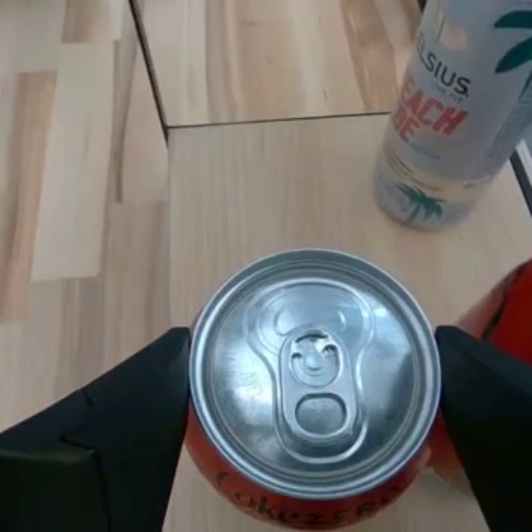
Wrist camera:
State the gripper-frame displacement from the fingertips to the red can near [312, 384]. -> 3 millimeters to the left / 3 millimeters down / 11 millimeters back
